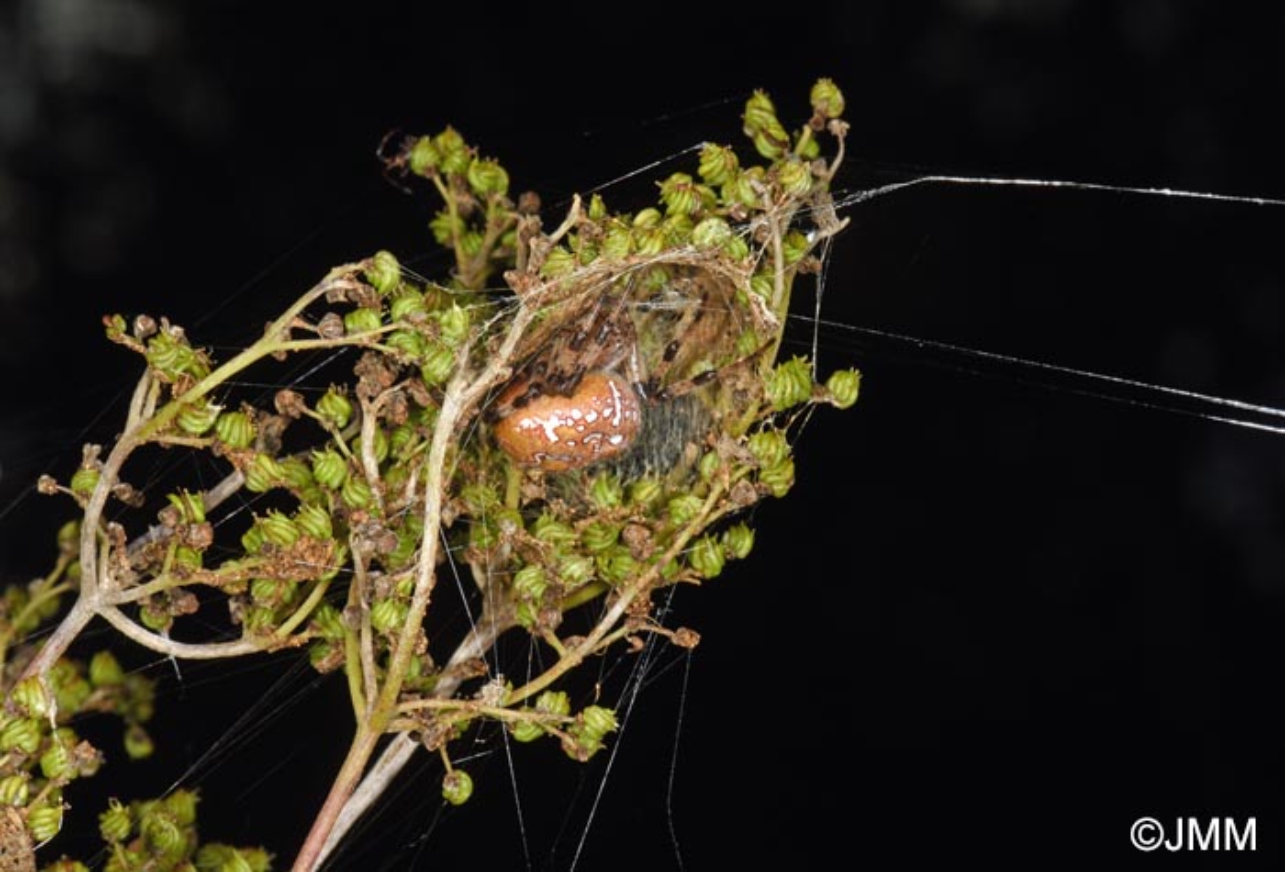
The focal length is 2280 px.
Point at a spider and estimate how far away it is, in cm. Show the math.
Location: (610, 375)
Endpoints: (503, 450), (726, 292)
Size in the image = √((726 - 503)² + (450 - 292)²) = 273 px
Actual size ≈ 2.2 cm
Depth = focal length × actual size / size in the image = 2280 × 2.2 / 273 = 18.4 cm
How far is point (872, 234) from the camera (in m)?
0.265
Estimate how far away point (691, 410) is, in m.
0.191
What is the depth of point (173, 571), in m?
0.177
